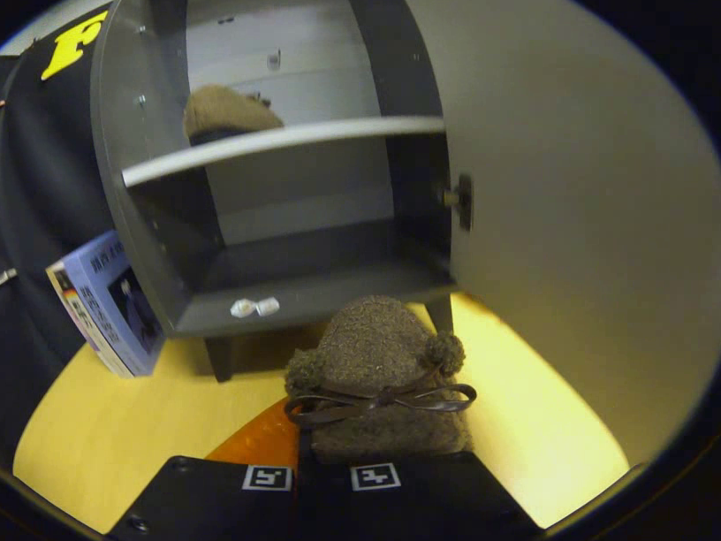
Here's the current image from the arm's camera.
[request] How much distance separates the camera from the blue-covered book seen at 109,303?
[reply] 30.6 cm
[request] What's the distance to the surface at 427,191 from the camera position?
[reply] 38.5 cm
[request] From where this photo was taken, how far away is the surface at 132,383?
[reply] 33.8 cm
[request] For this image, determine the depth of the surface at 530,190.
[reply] 19.4 cm
